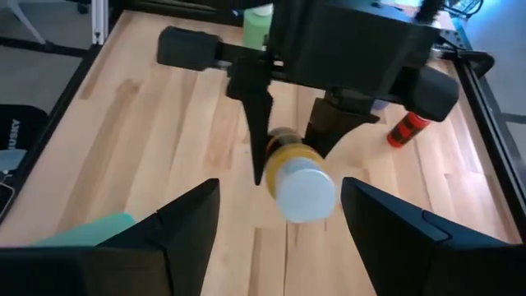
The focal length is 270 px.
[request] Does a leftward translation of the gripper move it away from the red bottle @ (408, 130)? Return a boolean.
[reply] True
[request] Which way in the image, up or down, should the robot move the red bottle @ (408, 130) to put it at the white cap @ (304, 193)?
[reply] Down.
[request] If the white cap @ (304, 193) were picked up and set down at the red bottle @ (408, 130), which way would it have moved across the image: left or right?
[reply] Right.
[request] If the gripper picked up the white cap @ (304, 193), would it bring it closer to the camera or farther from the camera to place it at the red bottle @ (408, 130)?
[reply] Farther.
